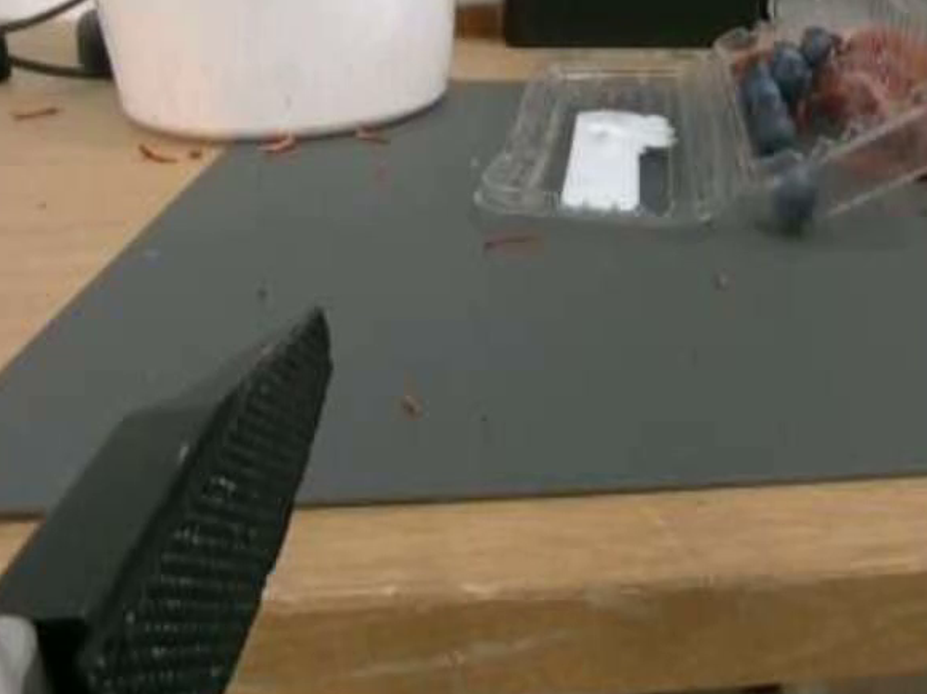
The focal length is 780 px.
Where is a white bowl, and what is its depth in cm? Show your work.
Location: (260, 16)
Edges: (101, 15), (453, 19)
Size in pixels = sqrt((453 - 101)^2 + (19 - 15)^2) = 352 px
Actual size: about 18.5 cm
Depth = focal length * actual size / size in pixels = 780 * 18.5 / 352 = 41.0 cm
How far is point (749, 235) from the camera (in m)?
0.314
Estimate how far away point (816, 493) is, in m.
0.183
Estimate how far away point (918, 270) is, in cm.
29.3
